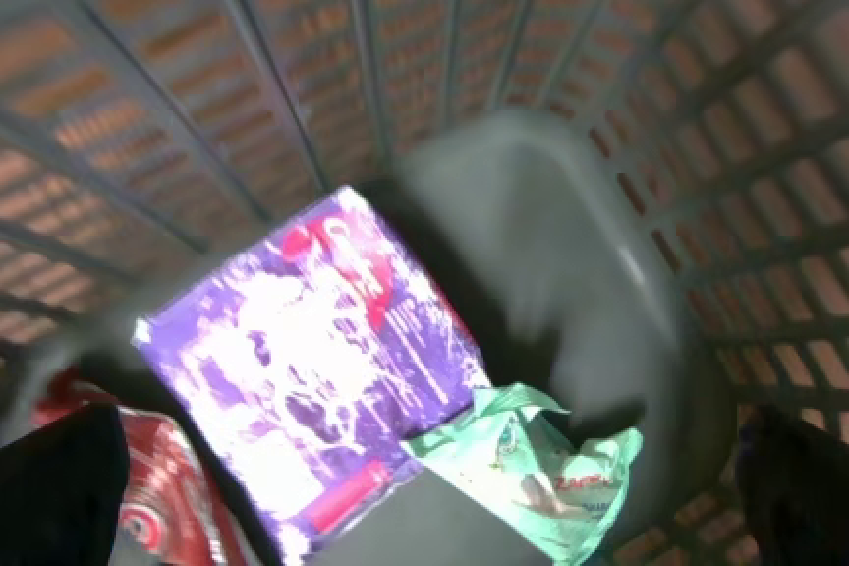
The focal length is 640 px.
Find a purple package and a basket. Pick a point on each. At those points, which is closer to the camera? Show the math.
Purple package: pixel (313, 352), depth: about 28.0 cm
Basket: pixel (696, 52), depth: about 25.1 cm
Comparison: 25.1 < 28.0
Closer: basket
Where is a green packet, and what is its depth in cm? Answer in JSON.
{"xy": [500, 454], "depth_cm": 28.4}
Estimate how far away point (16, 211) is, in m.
0.213
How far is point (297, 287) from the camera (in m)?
0.285
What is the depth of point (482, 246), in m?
0.354
